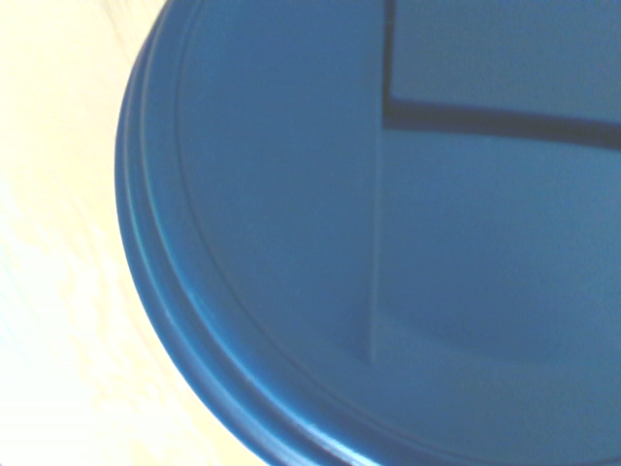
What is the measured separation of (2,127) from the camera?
284 millimetres

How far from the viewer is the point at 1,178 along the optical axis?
291 millimetres
